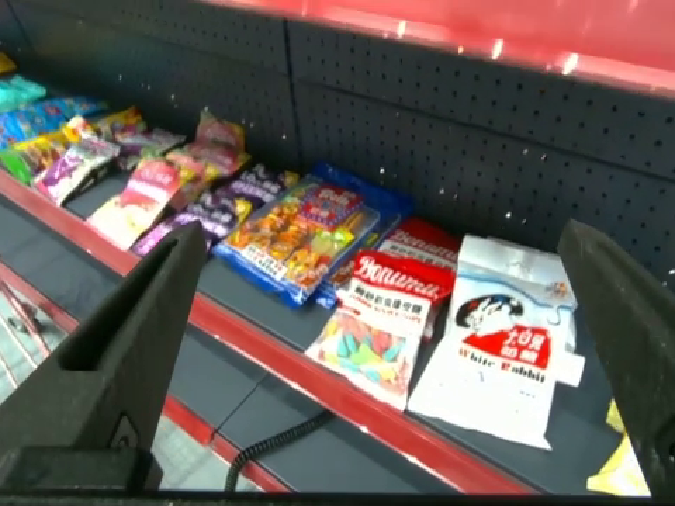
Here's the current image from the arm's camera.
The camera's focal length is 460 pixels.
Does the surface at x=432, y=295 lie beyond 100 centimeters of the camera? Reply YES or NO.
NO
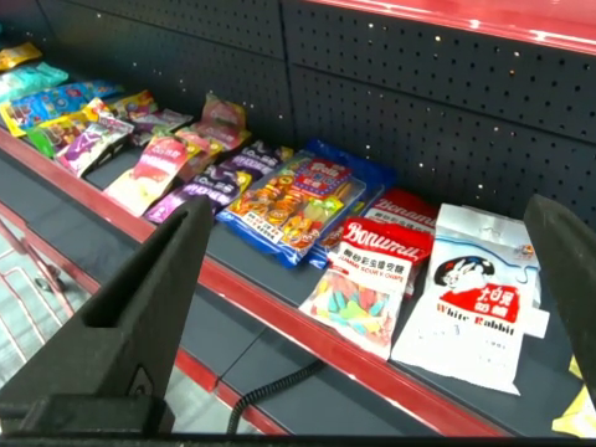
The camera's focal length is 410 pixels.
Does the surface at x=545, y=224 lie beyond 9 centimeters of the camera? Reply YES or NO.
YES
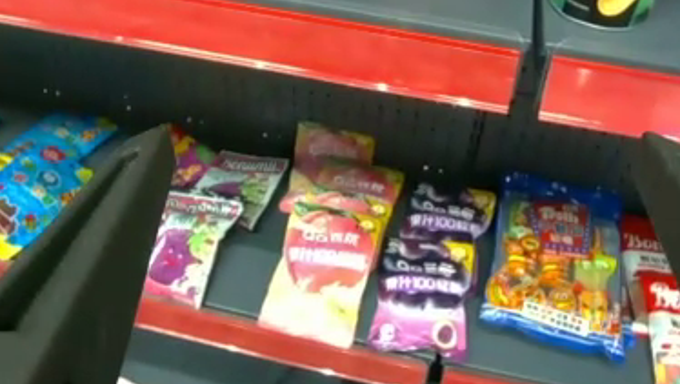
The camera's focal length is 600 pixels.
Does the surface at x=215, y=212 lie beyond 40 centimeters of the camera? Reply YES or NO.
YES
